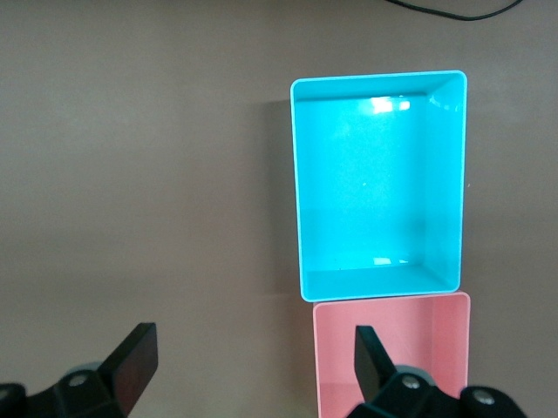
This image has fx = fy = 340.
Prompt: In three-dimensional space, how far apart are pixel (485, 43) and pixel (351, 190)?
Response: 0.320 m

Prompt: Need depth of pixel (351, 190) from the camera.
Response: 0.576 m

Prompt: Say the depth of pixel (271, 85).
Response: 0.549 m

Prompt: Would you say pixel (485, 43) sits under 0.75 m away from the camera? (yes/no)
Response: yes

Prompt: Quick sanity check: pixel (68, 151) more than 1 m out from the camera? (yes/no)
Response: no

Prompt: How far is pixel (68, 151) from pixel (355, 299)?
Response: 0.525 m

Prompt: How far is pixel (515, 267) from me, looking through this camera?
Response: 0.602 m

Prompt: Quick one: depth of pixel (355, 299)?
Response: 0.509 m

